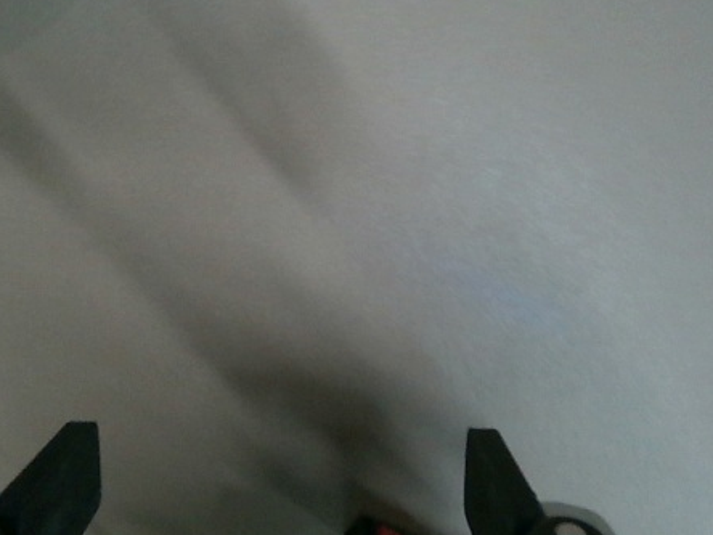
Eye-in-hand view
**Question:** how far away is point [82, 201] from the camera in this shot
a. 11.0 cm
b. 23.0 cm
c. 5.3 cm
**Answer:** b

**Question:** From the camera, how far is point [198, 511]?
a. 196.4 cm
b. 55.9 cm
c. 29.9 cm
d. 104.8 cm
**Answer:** c

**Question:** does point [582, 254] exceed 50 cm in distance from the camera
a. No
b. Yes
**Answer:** a

